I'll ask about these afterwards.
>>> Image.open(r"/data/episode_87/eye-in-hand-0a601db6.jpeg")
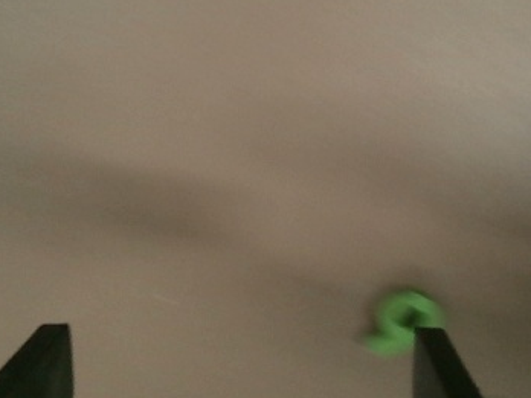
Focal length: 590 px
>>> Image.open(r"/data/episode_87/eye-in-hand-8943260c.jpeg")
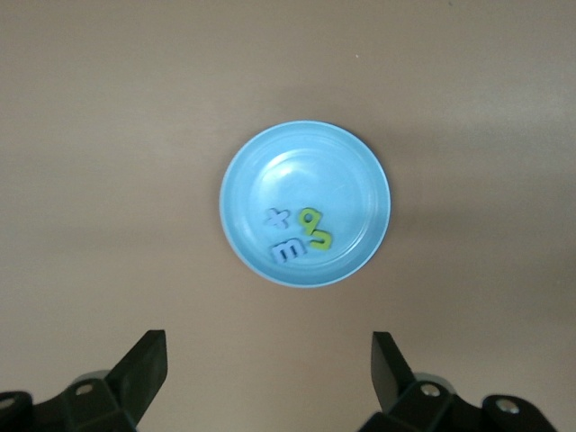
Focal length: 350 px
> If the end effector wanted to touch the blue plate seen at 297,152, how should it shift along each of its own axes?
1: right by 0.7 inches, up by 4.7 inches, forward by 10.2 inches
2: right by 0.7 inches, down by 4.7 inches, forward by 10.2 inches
1
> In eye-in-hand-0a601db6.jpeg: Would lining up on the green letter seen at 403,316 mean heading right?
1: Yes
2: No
1
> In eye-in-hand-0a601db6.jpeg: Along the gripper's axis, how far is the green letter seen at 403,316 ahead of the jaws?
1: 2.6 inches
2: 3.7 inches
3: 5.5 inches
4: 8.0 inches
2
